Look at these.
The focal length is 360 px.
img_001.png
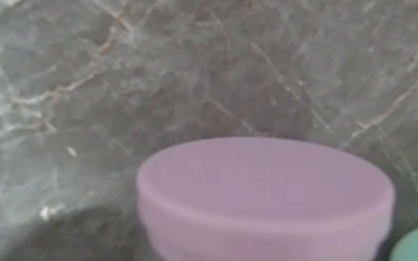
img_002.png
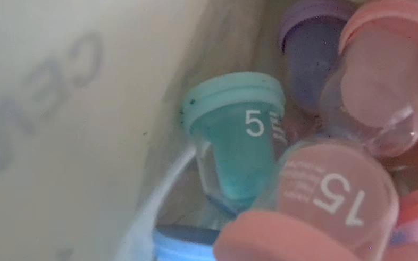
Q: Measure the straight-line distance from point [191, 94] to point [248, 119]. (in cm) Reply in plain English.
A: About 2.3 cm apart.
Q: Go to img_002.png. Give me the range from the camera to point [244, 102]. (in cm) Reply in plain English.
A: Roughly 12.7 cm.
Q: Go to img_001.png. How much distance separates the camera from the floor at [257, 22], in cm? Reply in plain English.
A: About 7.9 cm from the camera.
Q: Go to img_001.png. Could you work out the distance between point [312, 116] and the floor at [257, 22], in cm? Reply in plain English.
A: About 2.4 cm.
